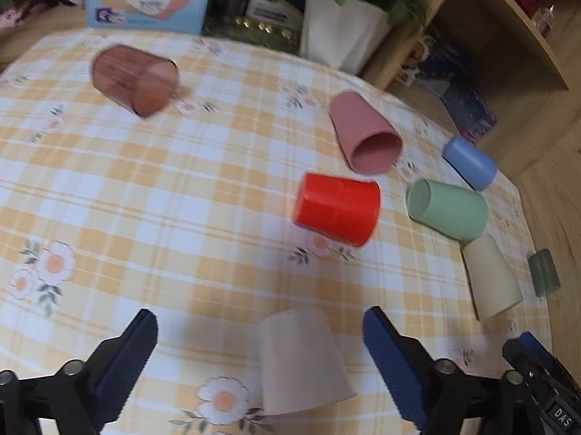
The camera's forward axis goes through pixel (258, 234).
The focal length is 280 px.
Output the position of the red cup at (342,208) relative to the camera: x, y, z in inches, axes x right, y up, z backward. [2.7, 0.8, -8.8]
